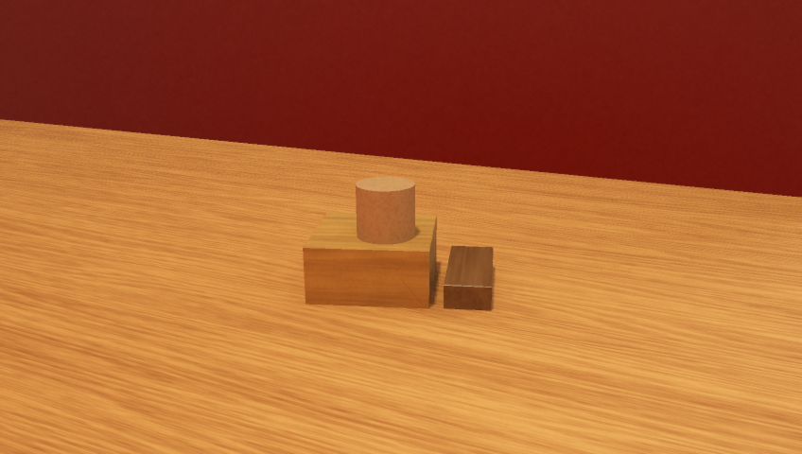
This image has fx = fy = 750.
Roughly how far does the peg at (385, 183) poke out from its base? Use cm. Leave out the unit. 3
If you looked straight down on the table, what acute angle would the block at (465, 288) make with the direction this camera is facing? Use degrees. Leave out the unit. 7
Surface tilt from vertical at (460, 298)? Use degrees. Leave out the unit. 0
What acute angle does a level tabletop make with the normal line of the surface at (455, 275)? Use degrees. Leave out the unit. 90
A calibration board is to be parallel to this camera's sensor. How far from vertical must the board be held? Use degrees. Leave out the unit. 18
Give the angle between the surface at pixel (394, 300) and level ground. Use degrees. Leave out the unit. 90
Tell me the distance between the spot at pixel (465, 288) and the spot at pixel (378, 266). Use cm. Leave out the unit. 5
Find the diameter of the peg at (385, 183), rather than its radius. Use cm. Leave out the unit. 3
